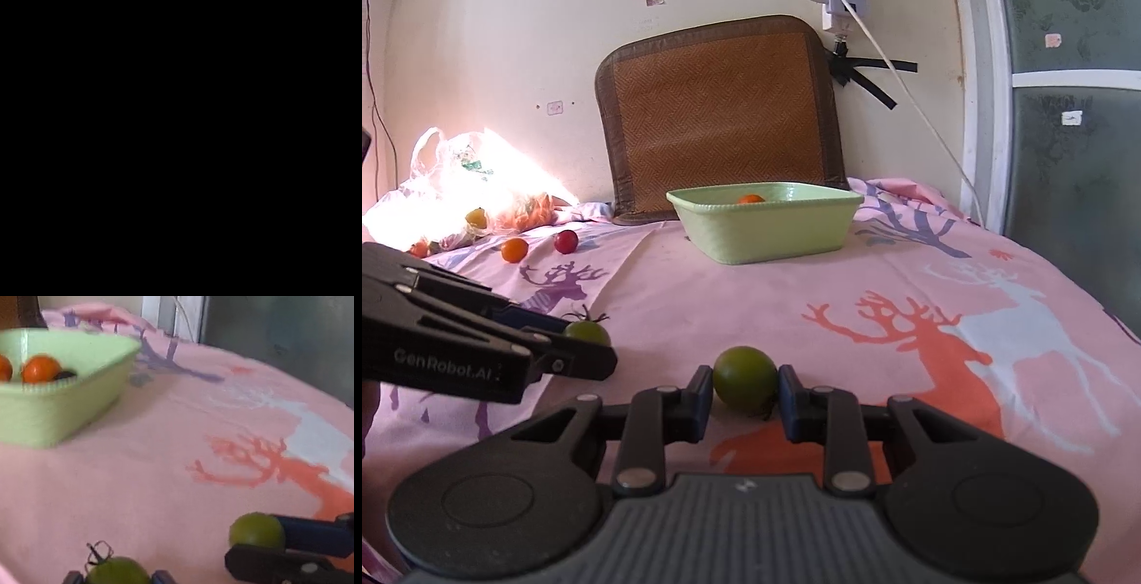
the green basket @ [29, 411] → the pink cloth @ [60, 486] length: 0.056 m
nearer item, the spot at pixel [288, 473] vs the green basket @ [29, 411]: the green basket @ [29, 411]
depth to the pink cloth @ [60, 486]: 0.239 m
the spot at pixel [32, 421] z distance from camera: 0.257 m
